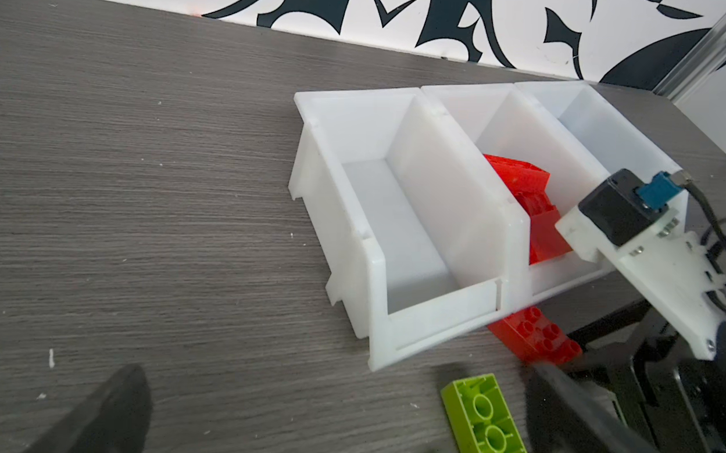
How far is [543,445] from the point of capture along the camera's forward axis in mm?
93

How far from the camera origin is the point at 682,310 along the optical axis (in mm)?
229

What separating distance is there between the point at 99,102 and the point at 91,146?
0.174ft

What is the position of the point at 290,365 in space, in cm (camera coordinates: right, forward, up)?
(-4.7, 25.9, -8.0)

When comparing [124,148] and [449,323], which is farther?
[124,148]

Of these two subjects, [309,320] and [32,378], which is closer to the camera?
[32,378]

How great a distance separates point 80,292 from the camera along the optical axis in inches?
9.36

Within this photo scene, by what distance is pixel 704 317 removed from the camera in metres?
0.231

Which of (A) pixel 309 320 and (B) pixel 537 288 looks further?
(B) pixel 537 288

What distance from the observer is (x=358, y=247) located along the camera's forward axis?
233 millimetres

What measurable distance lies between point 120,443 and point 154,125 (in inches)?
11.72

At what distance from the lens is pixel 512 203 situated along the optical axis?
0.288m

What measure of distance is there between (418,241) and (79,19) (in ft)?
1.352

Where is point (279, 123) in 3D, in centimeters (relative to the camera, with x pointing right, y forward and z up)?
(-8.4, 37.7, 9.8)

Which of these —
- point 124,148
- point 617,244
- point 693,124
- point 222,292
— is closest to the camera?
point 617,244

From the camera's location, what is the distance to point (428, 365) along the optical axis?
0.290 metres

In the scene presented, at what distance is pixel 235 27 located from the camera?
444 mm

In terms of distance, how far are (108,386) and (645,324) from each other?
278 millimetres

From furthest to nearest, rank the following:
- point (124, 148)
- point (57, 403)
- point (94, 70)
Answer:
point (94, 70)
point (124, 148)
point (57, 403)

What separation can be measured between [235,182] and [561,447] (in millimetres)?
286

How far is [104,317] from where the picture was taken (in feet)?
0.773

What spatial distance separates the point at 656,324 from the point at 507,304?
0.266 feet

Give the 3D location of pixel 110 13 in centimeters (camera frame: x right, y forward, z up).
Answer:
(-28.3, 38.7, 22.3)
